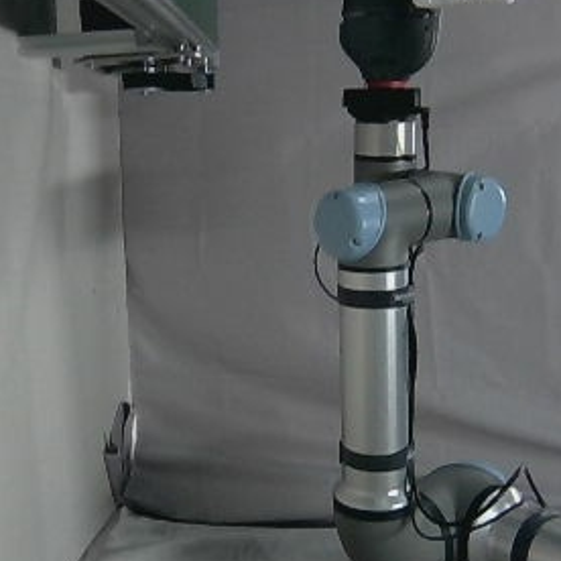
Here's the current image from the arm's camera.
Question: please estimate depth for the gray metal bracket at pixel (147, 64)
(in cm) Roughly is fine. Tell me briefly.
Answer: I'd estimate 111 centimeters.

